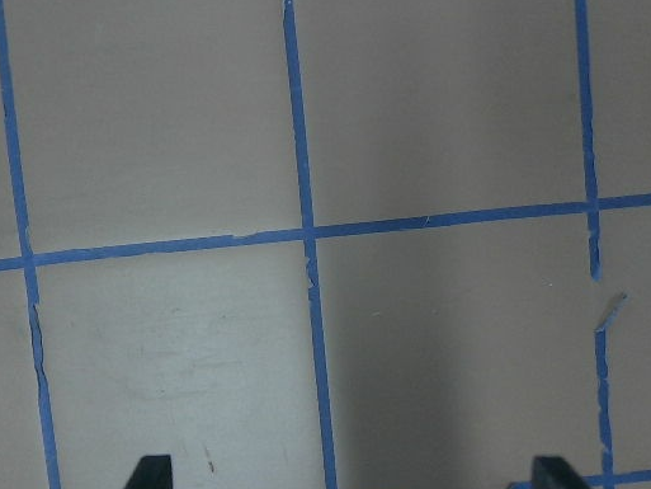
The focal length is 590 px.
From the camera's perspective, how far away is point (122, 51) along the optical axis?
480 millimetres

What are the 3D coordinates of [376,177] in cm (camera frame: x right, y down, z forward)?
(4.2, -5.6, 49.7)

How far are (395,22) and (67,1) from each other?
0.265 m

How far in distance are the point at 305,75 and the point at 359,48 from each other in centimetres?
4.9

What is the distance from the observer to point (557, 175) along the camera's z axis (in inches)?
19.82

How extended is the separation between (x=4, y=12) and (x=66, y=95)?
82 mm

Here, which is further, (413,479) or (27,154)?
(413,479)

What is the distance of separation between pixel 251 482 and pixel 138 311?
17.9 centimetres

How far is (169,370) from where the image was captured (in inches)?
19.89

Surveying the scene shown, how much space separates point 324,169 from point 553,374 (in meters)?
0.266

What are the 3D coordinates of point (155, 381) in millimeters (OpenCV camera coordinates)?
(-146, 118, 506)

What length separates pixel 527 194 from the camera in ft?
1.653

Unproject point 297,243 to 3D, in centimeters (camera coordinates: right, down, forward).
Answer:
(-2.4, -0.1, 50.0)

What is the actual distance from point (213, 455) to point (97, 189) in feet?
0.815

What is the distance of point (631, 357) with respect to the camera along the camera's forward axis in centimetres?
52.1

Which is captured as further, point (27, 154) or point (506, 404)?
point (506, 404)

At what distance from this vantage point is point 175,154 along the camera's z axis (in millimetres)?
490

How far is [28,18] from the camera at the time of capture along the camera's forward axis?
18.71 inches

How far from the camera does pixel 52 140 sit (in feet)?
1.591

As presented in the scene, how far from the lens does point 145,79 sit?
1.585 feet
